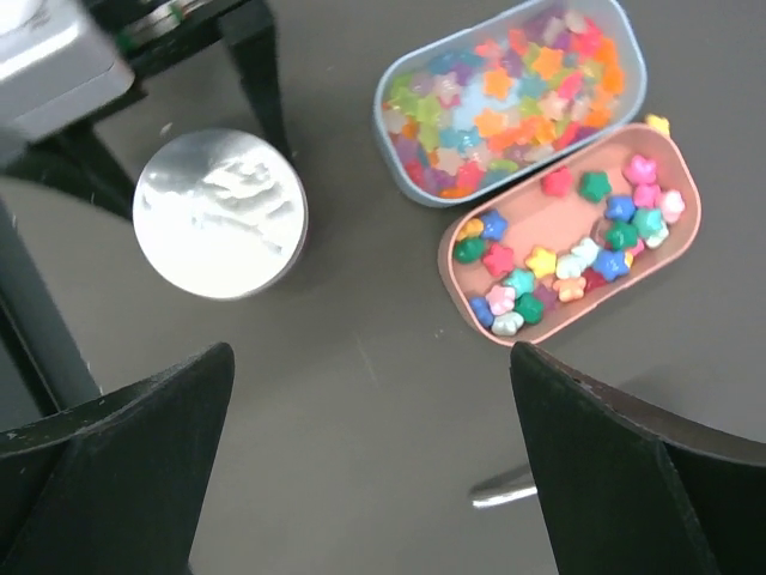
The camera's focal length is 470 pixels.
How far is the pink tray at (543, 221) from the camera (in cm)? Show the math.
Physical size ≈ 19.3 cm
Edge pixels: (456, 304), (688, 171)
Apparent size = √((688 − 456)² + (304 − 171)²) = 267 px
Depth = focal length × physical size ÷ apparent size = 470 × 19.3 ÷ 267 = 34.0 cm
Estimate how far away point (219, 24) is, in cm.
18.8
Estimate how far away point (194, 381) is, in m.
0.119
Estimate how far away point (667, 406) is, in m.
0.387
